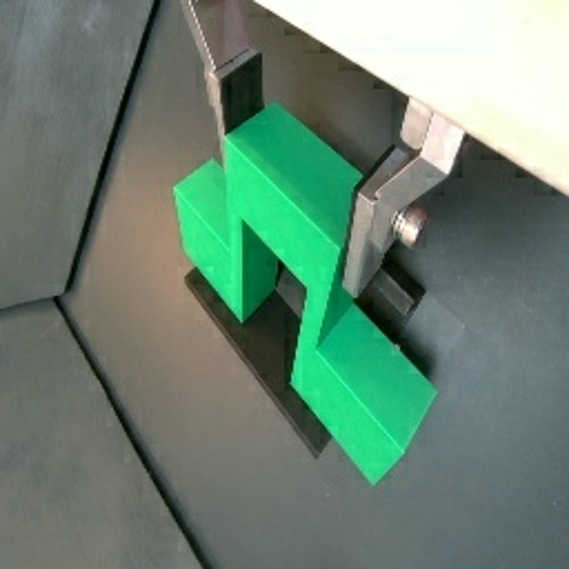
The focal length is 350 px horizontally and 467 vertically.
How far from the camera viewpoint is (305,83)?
0.225 m

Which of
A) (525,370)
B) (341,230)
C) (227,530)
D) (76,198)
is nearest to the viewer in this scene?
(341,230)

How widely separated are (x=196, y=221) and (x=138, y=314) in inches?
5.39

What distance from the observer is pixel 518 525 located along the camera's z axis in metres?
0.178

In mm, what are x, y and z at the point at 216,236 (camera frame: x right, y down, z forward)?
(-35, -20, 200)

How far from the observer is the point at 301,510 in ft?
0.787

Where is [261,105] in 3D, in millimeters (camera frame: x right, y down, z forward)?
(-8, -62, 160)

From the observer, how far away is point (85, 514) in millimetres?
288

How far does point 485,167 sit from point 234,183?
5.11 inches

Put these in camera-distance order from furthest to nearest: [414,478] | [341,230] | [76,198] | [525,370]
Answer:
[76,198], [414,478], [525,370], [341,230]

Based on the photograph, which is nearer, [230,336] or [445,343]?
[445,343]

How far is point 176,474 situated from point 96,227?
19.1cm

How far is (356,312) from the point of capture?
7.27 inches

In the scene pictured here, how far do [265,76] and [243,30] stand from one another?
3.96 inches

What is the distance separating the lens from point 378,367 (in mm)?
170

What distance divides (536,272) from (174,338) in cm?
25.1

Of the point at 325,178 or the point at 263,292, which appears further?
the point at 263,292

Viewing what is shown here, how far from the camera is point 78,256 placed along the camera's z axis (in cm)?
35.5

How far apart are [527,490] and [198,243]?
208 mm

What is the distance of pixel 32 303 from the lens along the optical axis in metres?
0.367

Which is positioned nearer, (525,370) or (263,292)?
(525,370)

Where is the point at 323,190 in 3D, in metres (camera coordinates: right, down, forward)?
(0.018, -0.028, 0.139)

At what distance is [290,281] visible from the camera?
229mm
